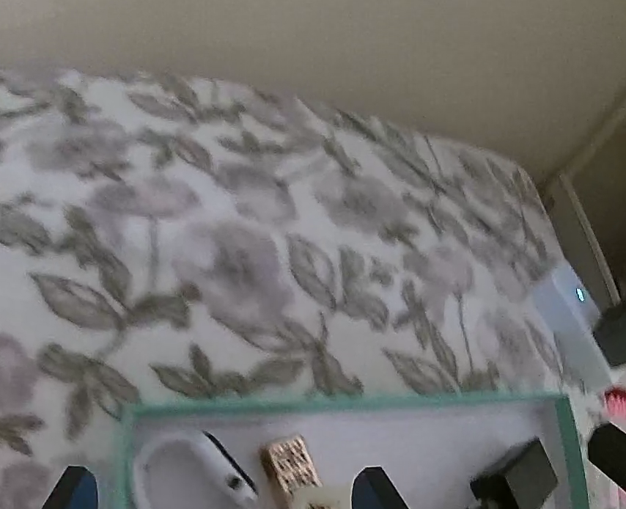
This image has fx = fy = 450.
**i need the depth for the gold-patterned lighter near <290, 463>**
19.8 centimetres

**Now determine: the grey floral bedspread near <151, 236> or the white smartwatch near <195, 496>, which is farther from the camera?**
the grey floral bedspread

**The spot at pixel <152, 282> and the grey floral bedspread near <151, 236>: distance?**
2.8 centimetres

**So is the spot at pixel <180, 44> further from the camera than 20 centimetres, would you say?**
yes

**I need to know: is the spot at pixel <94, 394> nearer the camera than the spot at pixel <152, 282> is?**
yes

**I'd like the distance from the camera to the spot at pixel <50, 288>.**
22.3 centimetres

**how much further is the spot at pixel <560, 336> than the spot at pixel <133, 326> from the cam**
12.7 centimetres

